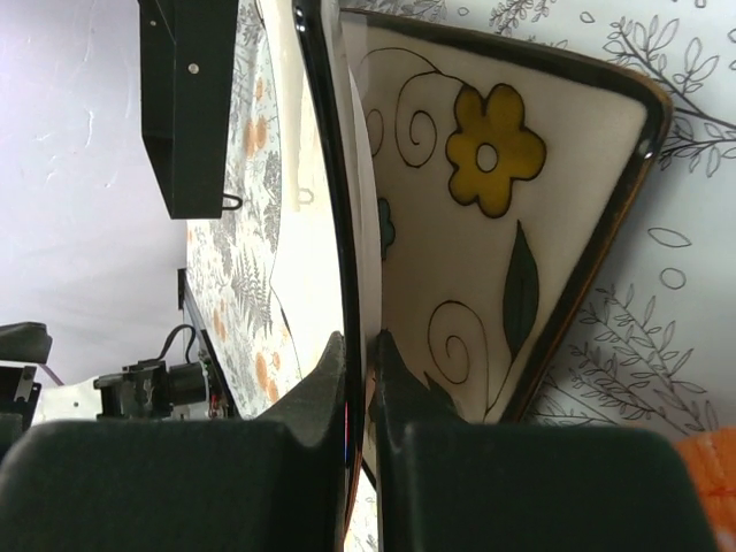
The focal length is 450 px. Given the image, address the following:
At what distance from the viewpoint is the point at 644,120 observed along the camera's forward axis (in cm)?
10.9

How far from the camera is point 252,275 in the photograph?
1.561 ft

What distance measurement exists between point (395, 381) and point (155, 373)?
0.620 metres

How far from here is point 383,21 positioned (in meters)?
0.199

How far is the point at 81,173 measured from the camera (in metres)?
0.754

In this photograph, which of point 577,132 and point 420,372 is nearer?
point 577,132

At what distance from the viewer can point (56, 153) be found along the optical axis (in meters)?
0.725

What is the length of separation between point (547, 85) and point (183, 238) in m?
0.860

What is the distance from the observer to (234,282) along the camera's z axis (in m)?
0.548

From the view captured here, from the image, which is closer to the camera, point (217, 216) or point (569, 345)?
point (569, 345)

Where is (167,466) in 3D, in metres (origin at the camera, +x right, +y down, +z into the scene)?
(-0.014, 0.013, 0.032)

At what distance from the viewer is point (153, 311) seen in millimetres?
924

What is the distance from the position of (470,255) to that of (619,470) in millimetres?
147

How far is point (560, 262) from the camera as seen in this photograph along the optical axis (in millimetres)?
134

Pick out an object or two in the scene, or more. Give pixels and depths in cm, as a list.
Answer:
- flower-painted square plate (495, 230): 16.3 cm

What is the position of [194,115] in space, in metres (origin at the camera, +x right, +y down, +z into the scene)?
(-0.161, -0.153, 0.415)

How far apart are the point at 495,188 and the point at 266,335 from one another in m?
0.332

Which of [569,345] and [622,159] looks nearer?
[622,159]
